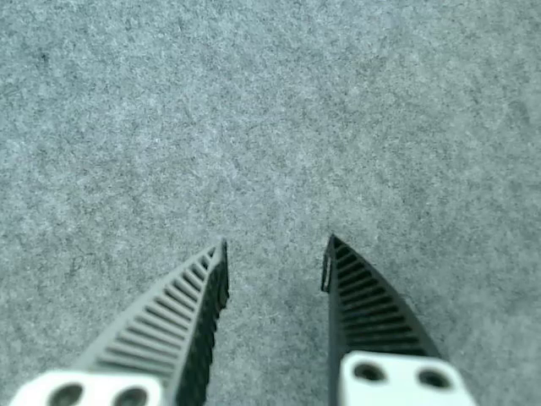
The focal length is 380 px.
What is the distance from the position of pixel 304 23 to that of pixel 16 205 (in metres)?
0.197

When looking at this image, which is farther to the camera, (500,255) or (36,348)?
(500,255)

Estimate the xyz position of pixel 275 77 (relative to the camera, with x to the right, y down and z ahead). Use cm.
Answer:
(0.4, -7.7, 23.2)

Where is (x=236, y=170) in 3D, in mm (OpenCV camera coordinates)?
(-19, -20, 221)

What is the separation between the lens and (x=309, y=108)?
232 mm

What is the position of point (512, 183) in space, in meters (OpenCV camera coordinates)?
(0.153, -0.013, 0.241)

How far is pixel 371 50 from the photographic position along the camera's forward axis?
24.2 cm

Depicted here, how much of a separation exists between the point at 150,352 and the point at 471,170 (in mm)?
225

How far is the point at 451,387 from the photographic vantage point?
0.073m

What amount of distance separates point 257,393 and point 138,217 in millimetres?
115

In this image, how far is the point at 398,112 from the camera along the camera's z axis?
0.239m

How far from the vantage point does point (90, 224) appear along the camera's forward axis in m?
0.208

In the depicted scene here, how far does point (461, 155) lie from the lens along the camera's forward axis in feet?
0.787

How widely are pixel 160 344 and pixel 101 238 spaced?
0.464 feet

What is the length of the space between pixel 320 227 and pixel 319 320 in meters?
0.053

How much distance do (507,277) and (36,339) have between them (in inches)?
10.53

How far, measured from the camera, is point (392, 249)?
0.226 m

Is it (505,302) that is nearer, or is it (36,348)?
(36,348)

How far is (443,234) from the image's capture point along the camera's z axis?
0.231 metres

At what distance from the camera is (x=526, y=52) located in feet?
0.842
